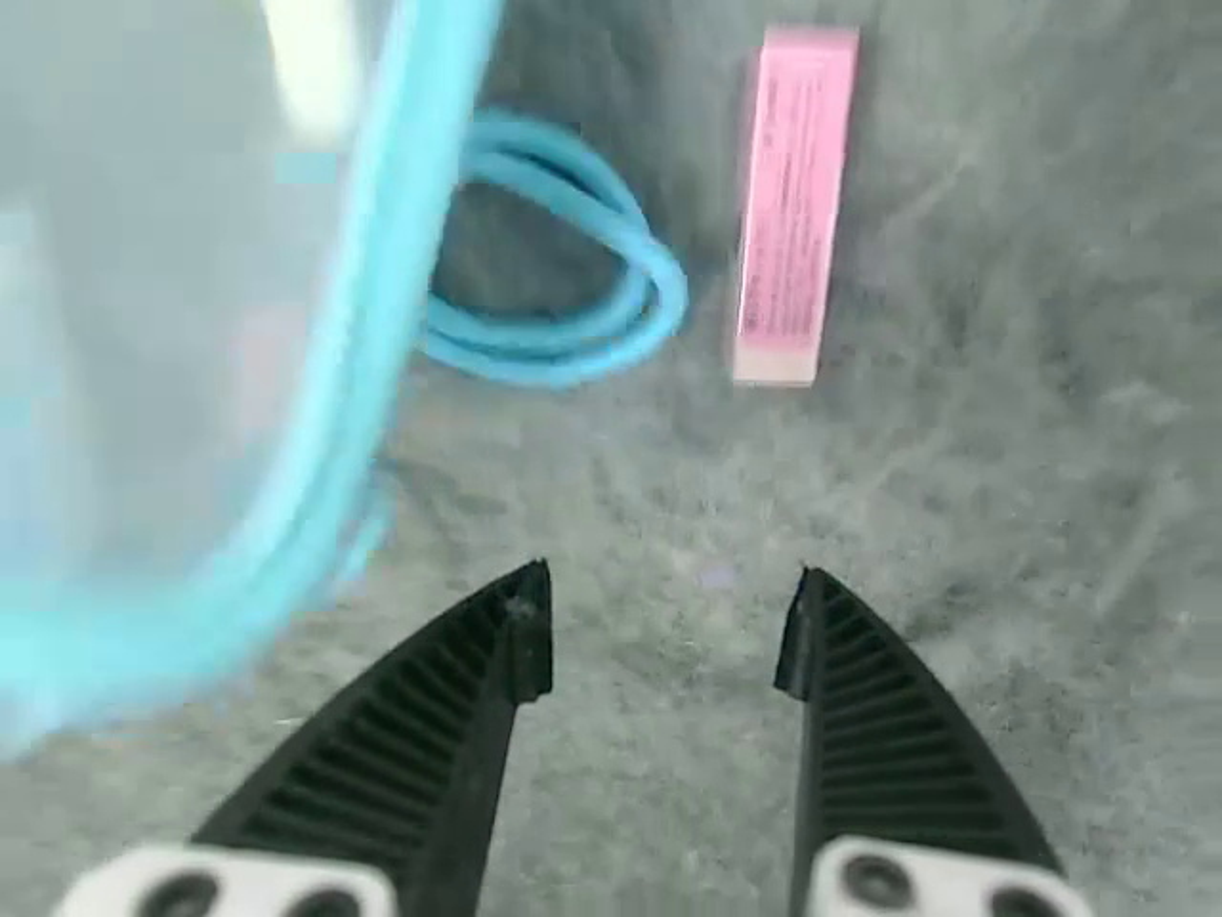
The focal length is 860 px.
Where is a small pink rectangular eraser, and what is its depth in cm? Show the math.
Position in the image: (800, 201)
Endpoints: (744, 200), (837, 211)
Size in pixels = √((837 − 744)² + (211 − 200)²) = 94 px
Real size ≈ 1.7 cm
Distance = focal length × real size ÷ size in pixels = 860 × 1.7 ÷ 94 = 15.6 cm
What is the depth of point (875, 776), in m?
0.089
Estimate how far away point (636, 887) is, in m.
0.213
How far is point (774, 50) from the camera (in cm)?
14.5
